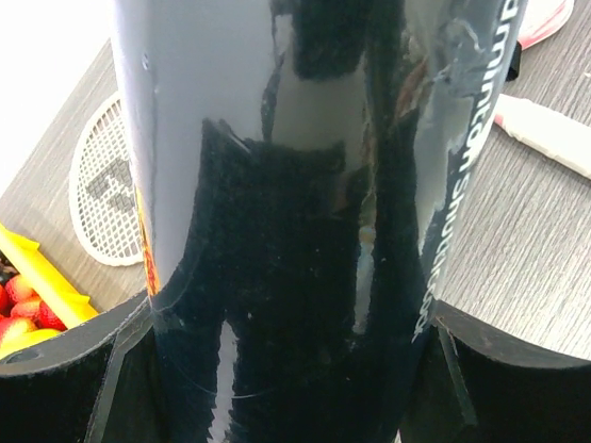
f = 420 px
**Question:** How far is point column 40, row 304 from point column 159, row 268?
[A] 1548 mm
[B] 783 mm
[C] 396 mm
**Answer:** C

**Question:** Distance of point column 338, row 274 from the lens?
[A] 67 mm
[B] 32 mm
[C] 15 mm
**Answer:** A

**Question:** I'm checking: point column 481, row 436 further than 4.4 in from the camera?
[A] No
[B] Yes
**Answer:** A

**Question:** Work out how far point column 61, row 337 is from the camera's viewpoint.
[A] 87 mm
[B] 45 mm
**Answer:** A

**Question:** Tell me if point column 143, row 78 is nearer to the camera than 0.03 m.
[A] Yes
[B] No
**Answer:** B

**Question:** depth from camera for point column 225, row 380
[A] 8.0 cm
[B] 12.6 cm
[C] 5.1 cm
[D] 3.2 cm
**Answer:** A

